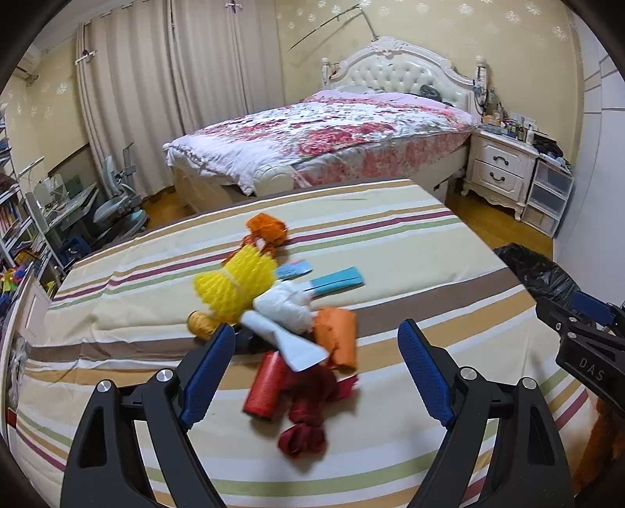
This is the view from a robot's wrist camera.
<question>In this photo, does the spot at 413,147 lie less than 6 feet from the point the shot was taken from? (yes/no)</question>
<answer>yes</answer>
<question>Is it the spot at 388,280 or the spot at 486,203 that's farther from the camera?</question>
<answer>Depth comparison of the spot at 388,280 and the spot at 486,203: the farther is the spot at 486,203.</answer>
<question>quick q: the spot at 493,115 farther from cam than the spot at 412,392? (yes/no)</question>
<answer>yes</answer>
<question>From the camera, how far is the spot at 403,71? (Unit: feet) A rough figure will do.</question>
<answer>The estimated depth of the spot at 403,71 from the camera is 5 feet.</answer>
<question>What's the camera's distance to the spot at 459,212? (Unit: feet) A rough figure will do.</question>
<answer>The spot at 459,212 sits 5 feet from the camera.</answer>
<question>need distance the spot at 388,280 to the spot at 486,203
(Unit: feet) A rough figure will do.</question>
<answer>The direct distance between the spot at 388,280 and the spot at 486,203 works out to 6 feet.</answer>
